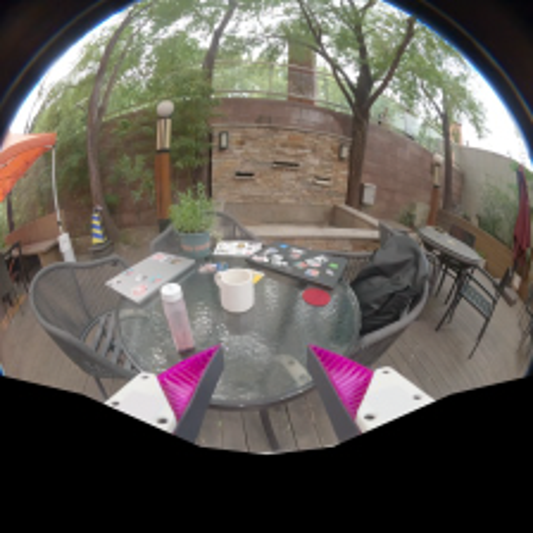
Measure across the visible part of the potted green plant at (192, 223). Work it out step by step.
Physical size ≈ 16.2 cm
Opposite edges: (177, 230), (213, 215)
Size in pixels = √((213 - 177)² + (230 - 215)²) = 39 px
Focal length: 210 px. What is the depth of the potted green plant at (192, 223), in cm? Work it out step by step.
Depth = focal length · physical size / size in pixels = 210 · 16.2 / 39 = 87.2 cm
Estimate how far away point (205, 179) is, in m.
3.099
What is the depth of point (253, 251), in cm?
95.2
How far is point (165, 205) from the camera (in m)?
2.440
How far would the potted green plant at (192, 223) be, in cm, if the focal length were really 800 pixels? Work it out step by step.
Depth = focal length · physical size / size in pixels = 800 · 16.2 / 39 = 332.3 cm
